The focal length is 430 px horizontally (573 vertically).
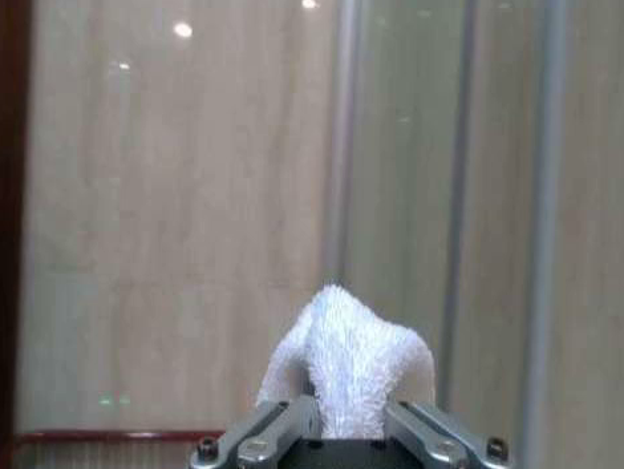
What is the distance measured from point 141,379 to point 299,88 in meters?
0.463

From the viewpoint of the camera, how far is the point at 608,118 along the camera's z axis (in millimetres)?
924

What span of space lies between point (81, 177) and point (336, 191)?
1.389 feet

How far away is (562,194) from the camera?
889 mm

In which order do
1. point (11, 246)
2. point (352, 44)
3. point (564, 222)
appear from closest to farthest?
point (11, 246)
point (352, 44)
point (564, 222)

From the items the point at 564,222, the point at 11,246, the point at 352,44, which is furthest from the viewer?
the point at 564,222

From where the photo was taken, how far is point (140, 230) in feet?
2.342

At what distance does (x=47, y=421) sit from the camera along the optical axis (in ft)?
2.244

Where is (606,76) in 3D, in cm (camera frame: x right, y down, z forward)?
(63.7, -25.6, 92.2)

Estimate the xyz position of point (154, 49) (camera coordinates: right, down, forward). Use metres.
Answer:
(-0.261, -0.230, 0.718)

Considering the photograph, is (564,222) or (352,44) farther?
(564,222)

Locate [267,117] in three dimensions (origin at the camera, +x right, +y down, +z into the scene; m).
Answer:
(-0.077, -0.153, 0.757)

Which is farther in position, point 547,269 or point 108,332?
point 547,269

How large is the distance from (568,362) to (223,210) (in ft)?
2.474

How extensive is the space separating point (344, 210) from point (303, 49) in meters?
0.227

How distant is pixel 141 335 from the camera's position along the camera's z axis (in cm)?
71.4

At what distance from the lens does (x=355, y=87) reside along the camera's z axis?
0.770 metres

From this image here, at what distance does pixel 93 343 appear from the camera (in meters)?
0.699

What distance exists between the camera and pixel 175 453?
0.718m

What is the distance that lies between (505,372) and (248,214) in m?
0.555

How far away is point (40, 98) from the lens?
0.682m

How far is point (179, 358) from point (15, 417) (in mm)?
256

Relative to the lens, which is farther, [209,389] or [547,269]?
[547,269]
